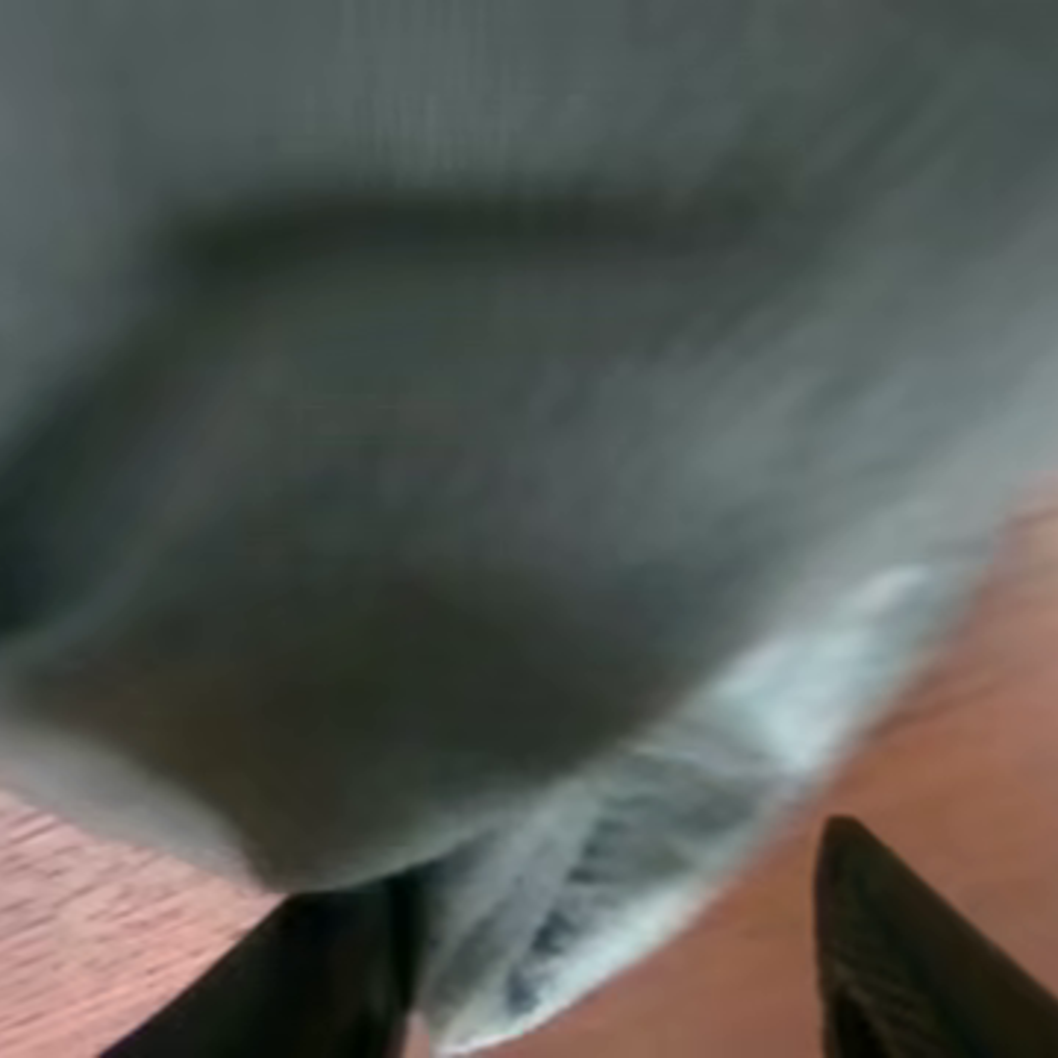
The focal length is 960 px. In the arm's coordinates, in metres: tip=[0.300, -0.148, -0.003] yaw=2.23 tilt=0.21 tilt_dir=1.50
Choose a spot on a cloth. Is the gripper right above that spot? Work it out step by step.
Cloth: at (386, 398)
Going straight down, the gripper lands at: (602, 809)
Error right in the image: about -0.017 m
Error up in the image: about 0.047 m
Image right, in the arm's axes = (cos(yaw), sin(yaw)) = (cos(2.23), sin(2.23)) = (-0.612, 0.790)
Image up, in the arm's axes = (-sin(yaw), cos(yaw)) = (-0.790, -0.612)
Move = error right * image right + error up * image up = -0.017 * (-0.612, 0.790) + 0.047 * (-0.790, -0.612) = (-0.027, -0.042) m
Goal = tip + move = (0.300, -0.148) + (-0.027, -0.042) = (0.273, -0.190) m
Distance to move = sqrt((-0.027)^2 + (-0.042)^2) = 0.050 m
Lined up (within 0.02 m)? 0.050 >= 0.02, so no
